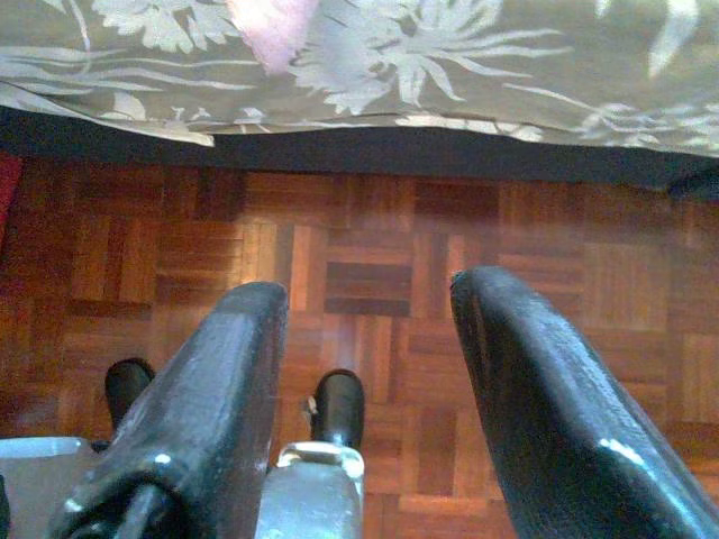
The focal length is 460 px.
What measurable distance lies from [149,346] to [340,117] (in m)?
0.459

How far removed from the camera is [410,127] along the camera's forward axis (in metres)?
0.487

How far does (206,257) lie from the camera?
0.685m

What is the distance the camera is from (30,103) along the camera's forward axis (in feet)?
1.439

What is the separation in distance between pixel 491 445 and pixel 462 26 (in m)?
0.320

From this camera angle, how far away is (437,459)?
664 mm

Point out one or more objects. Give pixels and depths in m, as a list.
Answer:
- floral sheet [449,69]: 0.367 m

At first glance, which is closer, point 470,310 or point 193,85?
point 470,310

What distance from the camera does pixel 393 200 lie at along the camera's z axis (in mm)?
690

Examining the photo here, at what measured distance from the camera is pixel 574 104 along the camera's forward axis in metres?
0.406

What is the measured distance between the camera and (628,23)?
31.0 cm

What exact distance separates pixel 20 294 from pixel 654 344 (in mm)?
973

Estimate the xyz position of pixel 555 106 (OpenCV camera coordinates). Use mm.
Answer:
(184, -146, 409)

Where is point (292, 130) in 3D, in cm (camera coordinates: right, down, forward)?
(-6.7, -14.4, 48.1)

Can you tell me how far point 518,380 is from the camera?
0.068m

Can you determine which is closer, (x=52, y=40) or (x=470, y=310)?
(x=470, y=310)

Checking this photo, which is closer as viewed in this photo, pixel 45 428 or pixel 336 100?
pixel 336 100

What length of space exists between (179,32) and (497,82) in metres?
0.257
